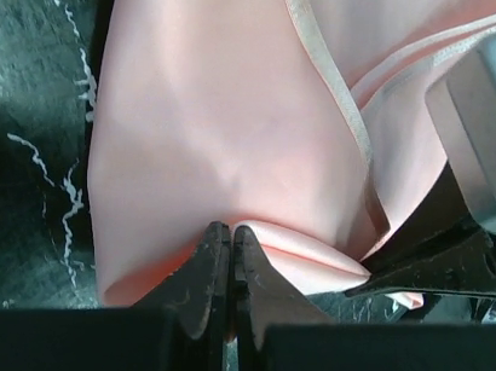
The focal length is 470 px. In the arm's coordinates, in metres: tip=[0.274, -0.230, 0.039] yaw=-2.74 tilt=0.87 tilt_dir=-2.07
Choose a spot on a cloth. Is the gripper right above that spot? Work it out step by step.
Cloth: at (292, 12)
Going straight down, the gripper lands at: (196, 213)
Error right in the picture ≈ 0.052 m
Error up in the picture ≈ 0.065 m
Picture right, in the arm's axes = (cos(yaw), sin(yaw)) = (cos(-2.74), sin(-2.74)) = (-0.920, -0.391)
Picture up, in the arm's axes = (-sin(yaw), cos(yaw)) = (0.391, -0.920)
Move = error right × picture right + error up × picture up = 0.052 × (-0.920, -0.391) + 0.065 × (0.391, -0.920) = (-0.022, -0.080) m
Target = tip + move = (0.274, -0.230) + (-0.022, -0.080) = (0.252, -0.310) m
Distance to move = √((-0.022)² + (-0.080)²) = 0.083 m
Lined up (within 0.02 m)? 0.083 ≥ 0.02, so no
